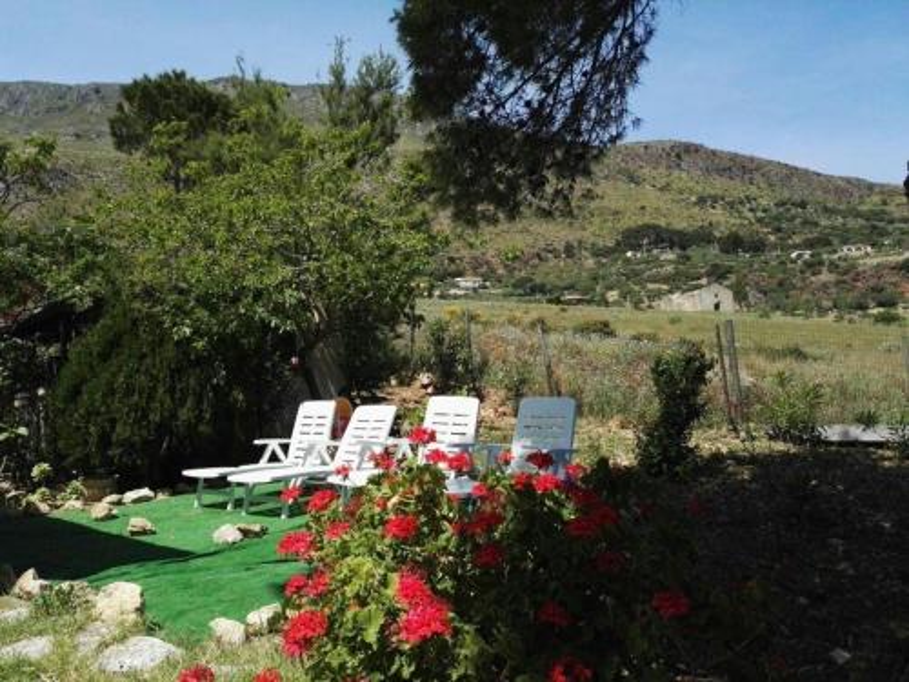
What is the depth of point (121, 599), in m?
4.543
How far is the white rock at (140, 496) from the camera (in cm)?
868.8
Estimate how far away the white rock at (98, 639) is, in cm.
428.3
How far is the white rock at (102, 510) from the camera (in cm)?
779.7
